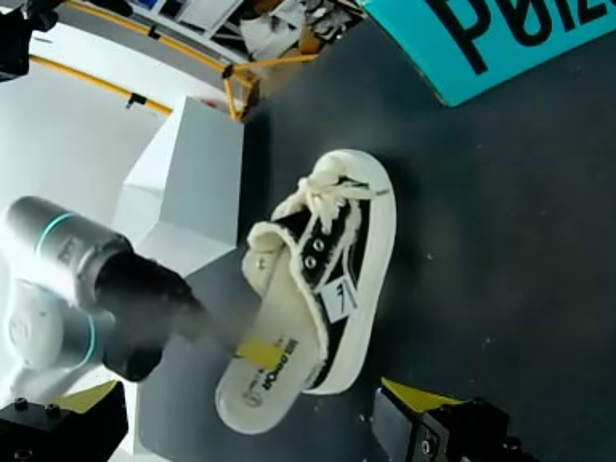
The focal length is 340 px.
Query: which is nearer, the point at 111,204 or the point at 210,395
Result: the point at 210,395
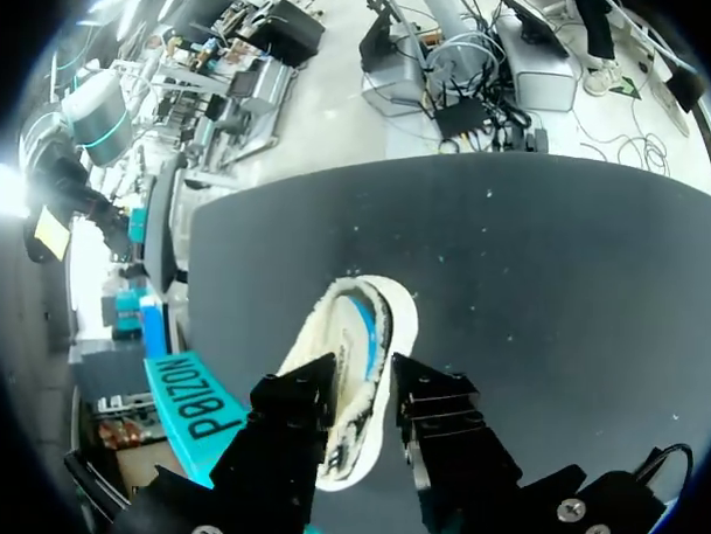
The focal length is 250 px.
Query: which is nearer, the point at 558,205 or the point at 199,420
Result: the point at 558,205
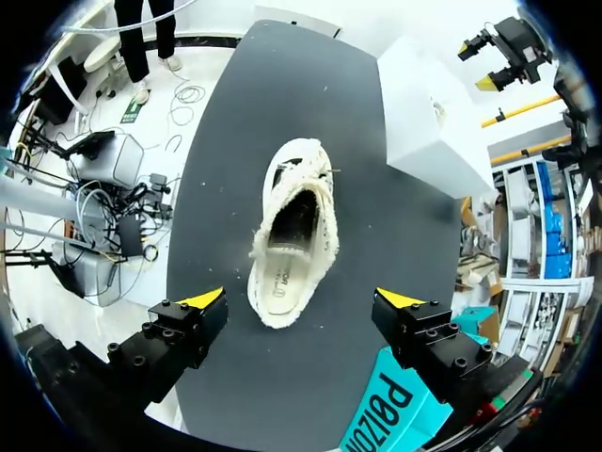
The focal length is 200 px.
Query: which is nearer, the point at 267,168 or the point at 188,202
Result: the point at 188,202
